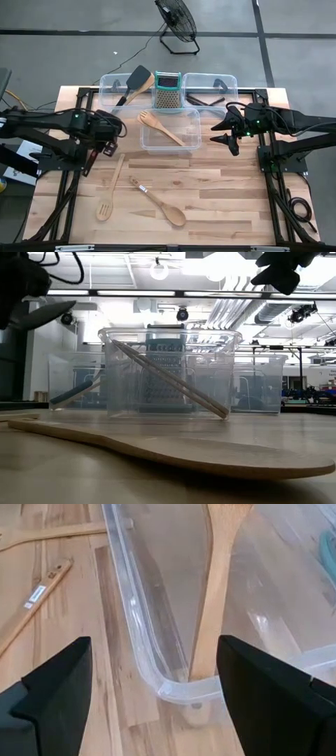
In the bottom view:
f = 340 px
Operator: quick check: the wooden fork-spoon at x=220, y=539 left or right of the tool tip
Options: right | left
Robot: right
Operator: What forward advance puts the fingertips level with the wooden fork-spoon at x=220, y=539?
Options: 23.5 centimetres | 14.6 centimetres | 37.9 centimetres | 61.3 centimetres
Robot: 23.5 centimetres
